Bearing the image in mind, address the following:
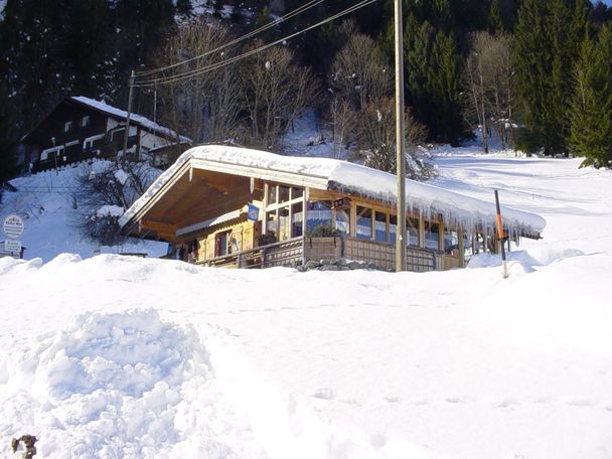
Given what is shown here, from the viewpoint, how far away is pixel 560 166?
40.8 m

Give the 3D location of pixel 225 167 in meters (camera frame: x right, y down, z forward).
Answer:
(-2.12, -1.64, 16.66)

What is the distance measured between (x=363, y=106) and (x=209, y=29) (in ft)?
37.8

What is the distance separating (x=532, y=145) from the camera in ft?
151

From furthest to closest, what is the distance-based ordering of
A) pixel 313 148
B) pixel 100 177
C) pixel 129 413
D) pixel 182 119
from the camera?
pixel 313 148
pixel 182 119
pixel 100 177
pixel 129 413

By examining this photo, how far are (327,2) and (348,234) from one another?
156ft

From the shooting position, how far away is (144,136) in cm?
3975

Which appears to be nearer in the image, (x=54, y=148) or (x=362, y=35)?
(x=54, y=148)

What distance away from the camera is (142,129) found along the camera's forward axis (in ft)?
129

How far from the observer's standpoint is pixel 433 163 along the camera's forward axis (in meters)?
41.4

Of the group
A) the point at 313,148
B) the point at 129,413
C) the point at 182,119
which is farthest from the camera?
the point at 313,148

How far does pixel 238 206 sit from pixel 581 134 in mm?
30444

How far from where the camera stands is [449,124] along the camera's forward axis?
52156 millimetres

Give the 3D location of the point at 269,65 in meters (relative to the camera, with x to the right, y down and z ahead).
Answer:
(-2.41, -10.73, 41.28)

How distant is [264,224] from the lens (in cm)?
1703

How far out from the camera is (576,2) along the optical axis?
50969mm

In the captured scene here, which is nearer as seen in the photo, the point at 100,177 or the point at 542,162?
the point at 100,177

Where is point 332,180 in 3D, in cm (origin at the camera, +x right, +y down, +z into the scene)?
(59, -108, 1391)

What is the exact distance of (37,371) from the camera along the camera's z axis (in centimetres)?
555

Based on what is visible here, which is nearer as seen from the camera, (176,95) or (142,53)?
(176,95)

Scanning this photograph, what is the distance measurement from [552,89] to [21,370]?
1907 inches

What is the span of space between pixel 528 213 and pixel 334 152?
83.6 ft

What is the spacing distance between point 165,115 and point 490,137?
2808 centimetres
